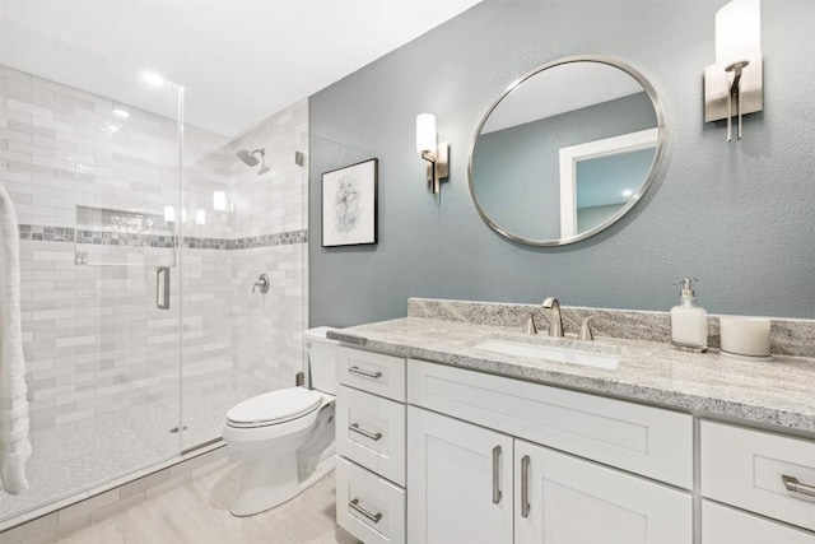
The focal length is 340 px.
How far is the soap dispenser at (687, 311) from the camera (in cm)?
103.5
